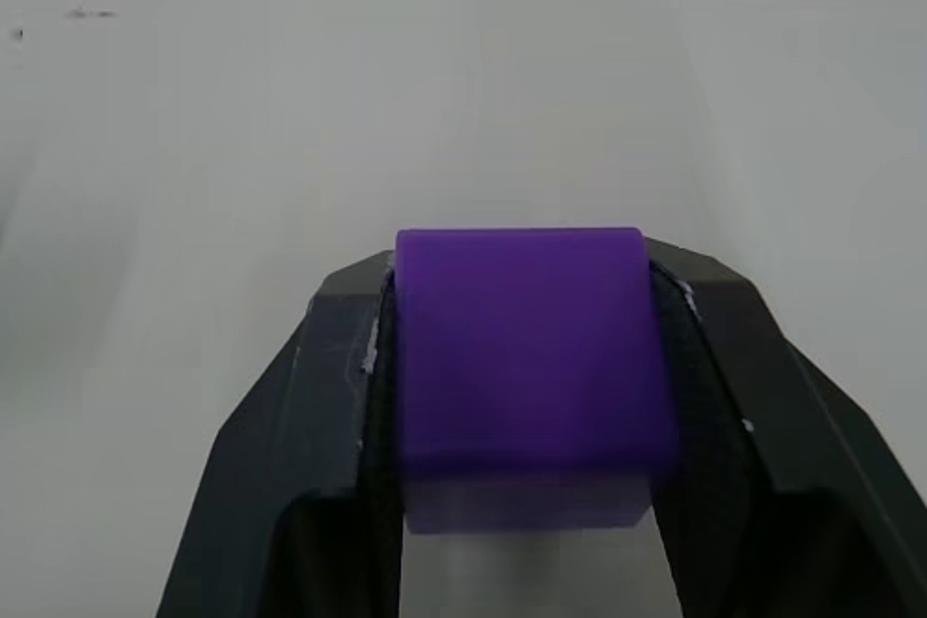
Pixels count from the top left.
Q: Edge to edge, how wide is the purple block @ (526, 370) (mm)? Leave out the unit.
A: 27
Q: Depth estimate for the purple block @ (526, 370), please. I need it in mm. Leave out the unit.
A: 73
